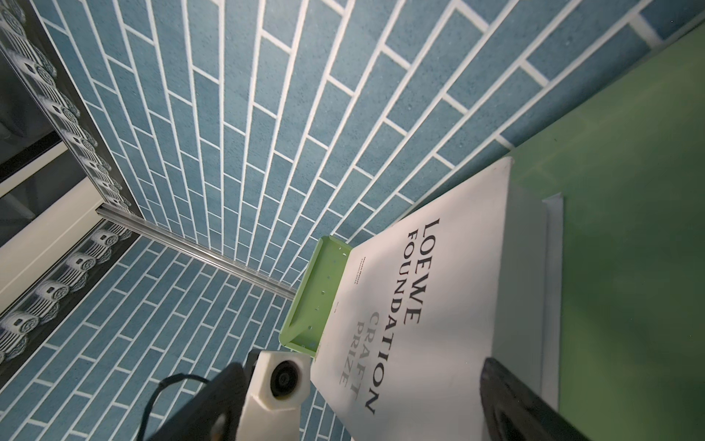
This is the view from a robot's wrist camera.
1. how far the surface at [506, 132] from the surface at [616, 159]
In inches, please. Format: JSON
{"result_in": 7}
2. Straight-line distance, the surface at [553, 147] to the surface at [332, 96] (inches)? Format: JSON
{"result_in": 10}
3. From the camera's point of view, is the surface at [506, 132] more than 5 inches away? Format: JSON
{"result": true}
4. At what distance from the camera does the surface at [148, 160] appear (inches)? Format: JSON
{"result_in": 21}
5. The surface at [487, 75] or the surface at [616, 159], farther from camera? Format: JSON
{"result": "surface at [487, 75]"}
